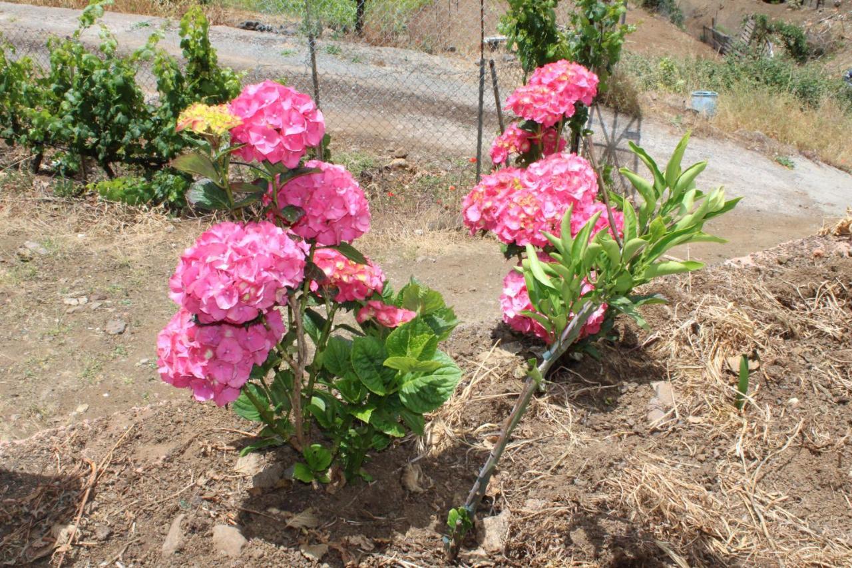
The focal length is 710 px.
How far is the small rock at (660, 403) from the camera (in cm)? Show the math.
Endpoints: (663, 380), (656, 426)
True size ≈ 18.5 cm
Size in pixels = √((663 - 656)² + (426 - 380)²) = 47 px
Depth = focal length × true size / size in pixels = 710 × 18.5 / 47 = 279.5 cm
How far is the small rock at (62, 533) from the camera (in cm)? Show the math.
Endpoints: (50, 531), (76, 531)
True size ≈ 7.9 cm
Size in pixels = 76 - 50 = 26 px
Depth = focal length × true size / size in pixels = 710 × 7.9 / 26 = 215.7 cm
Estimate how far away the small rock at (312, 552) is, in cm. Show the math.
Endpoints: (300, 551), (328, 549)
True size ≈ 8.5 cm
Size in pixels = √((328 - 300)² + (551 - 549)²) = 28 px
Depth = focal length × true size / size in pixels = 710 × 8.5 / 28 = 215.5 cm
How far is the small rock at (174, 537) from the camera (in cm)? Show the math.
Endpoints: (184, 514), (166, 555)
True size ≈ 13.6 cm
Size in pixels = √((184 - 166)² + (555 - 514)²) = 45 px
Depth = focal length × true size / size in pixels = 710 × 13.6 / 45 = 214.6 cm
